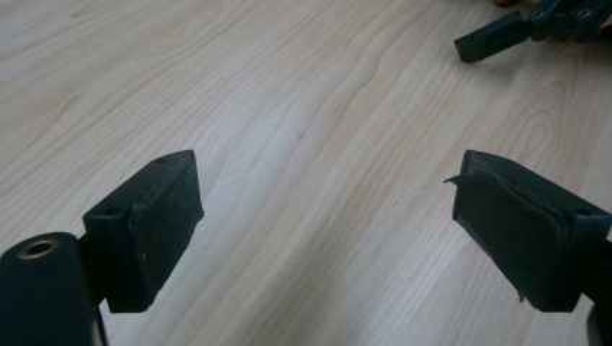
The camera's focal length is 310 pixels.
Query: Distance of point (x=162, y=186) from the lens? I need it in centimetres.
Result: Point (x=162, y=186) sits 7.8 centimetres from the camera.
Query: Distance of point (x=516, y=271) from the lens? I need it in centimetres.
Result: Point (x=516, y=271) sits 7.4 centimetres from the camera.
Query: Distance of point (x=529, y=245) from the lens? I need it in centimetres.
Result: Point (x=529, y=245) sits 7.0 centimetres from the camera.
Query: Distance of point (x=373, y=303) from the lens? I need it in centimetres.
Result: Point (x=373, y=303) sits 14.9 centimetres from the camera.
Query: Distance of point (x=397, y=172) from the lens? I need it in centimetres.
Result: Point (x=397, y=172) sits 18.3 centimetres from the camera.
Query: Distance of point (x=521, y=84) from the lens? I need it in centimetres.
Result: Point (x=521, y=84) sits 22.8 centimetres from the camera.
